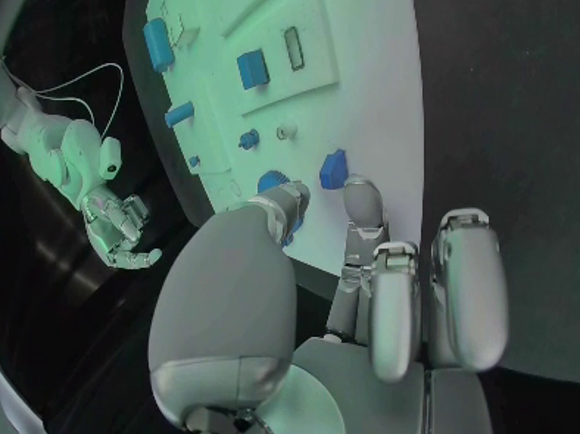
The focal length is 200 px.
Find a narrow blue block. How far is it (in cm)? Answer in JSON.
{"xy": [252, 66], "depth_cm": 12.6}
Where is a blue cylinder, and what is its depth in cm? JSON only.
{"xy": [186, 111], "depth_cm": 20.6}
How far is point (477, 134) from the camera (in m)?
0.090
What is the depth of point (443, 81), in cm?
8.7
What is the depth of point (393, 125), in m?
0.116
